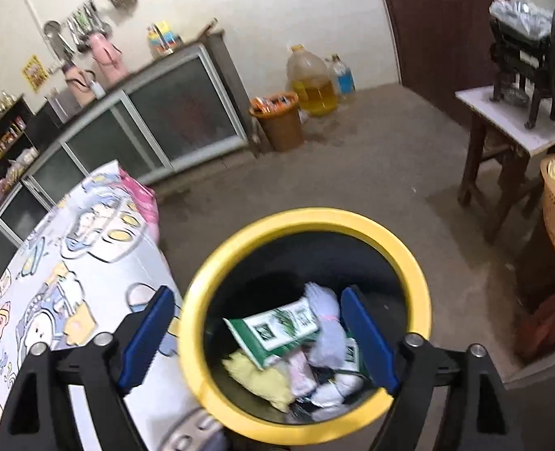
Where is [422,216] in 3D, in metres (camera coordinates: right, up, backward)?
(0.536, 0.031, -0.818)

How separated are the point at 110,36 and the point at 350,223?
191.3 centimetres

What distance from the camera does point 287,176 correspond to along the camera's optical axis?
1.193 m

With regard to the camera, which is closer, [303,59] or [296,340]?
[296,340]

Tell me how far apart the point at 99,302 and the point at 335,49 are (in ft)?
6.043

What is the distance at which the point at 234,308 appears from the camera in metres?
0.332

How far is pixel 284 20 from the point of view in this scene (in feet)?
4.002

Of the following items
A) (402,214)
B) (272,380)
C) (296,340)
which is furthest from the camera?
(402,214)

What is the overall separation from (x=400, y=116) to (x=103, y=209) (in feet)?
4.959

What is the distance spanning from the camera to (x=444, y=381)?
2.29 inches

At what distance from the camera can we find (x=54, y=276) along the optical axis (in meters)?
0.342

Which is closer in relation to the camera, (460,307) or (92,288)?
(92,288)

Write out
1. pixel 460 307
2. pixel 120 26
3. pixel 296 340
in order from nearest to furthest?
pixel 296 340 < pixel 460 307 < pixel 120 26

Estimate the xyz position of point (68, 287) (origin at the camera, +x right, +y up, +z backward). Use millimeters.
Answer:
(-345, -106, -303)

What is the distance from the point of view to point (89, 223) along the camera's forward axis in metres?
0.416

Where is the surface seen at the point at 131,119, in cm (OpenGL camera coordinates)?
(-75.7, 55.9, -107.0)

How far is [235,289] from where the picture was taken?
13.22 inches

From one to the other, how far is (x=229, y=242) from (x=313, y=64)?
141.6cm

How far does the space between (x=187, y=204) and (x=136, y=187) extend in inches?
21.62

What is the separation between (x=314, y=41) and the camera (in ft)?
4.392

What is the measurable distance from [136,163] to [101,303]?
126.3cm

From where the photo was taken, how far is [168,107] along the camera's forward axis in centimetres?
108.6

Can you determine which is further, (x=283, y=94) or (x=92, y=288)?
(x=283, y=94)
